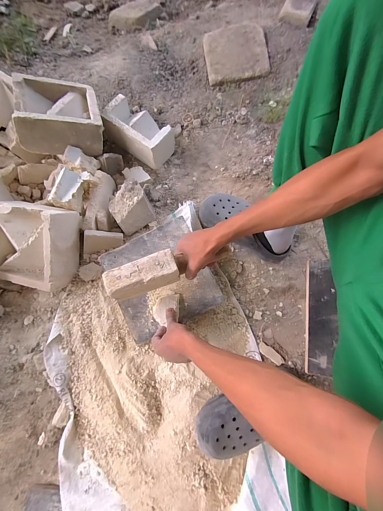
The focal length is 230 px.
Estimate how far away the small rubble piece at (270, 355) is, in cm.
59.1
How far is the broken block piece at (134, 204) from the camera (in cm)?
64.3
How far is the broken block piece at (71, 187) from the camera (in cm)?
59.1
